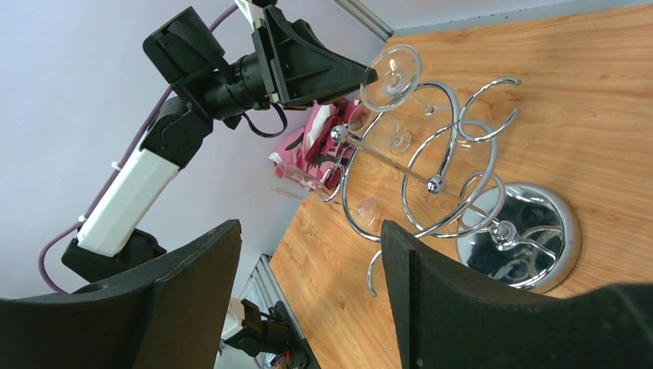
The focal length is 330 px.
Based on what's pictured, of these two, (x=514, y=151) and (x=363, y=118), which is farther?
(x=363, y=118)

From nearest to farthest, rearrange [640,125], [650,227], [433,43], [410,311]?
[410,311], [650,227], [640,125], [433,43]

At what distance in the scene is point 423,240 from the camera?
1.769ft

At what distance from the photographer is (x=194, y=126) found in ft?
1.30

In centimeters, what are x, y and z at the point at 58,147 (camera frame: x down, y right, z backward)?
(-7.5, -57.3, -70.8)

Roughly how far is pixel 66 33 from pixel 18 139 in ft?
0.79

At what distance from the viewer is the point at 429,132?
62.1 centimetres

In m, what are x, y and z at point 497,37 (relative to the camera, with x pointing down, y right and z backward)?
(-0.254, 0.304, -0.574)

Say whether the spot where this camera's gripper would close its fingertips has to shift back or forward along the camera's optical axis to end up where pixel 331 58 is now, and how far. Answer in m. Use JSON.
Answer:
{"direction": "forward", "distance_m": 0.176}

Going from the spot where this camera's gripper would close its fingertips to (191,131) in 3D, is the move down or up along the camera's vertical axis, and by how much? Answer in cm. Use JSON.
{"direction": "up", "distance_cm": 8.2}

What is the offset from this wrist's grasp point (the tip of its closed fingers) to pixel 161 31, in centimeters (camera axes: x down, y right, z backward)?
(-17.7, -16.3, -19.4)

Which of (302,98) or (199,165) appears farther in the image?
(199,165)

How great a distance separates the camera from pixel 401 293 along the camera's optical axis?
0.354 ft

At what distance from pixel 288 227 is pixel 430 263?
92.4cm

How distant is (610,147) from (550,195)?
81 millimetres

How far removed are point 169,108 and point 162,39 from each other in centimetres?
8.4

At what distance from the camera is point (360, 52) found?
3.014ft

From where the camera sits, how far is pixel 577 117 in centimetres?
41.4

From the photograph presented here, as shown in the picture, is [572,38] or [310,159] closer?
[572,38]

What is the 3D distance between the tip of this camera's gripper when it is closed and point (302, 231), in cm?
72.1

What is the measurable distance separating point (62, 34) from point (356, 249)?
72.6 cm

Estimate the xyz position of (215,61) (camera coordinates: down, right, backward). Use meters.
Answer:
(-0.134, -0.119, -0.365)

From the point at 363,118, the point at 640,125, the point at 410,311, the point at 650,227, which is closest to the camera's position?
the point at 410,311

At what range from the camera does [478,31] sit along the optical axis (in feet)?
2.01

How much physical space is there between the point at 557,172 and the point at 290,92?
34.2cm

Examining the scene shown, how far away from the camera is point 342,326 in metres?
0.61

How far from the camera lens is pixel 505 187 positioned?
0.44 m
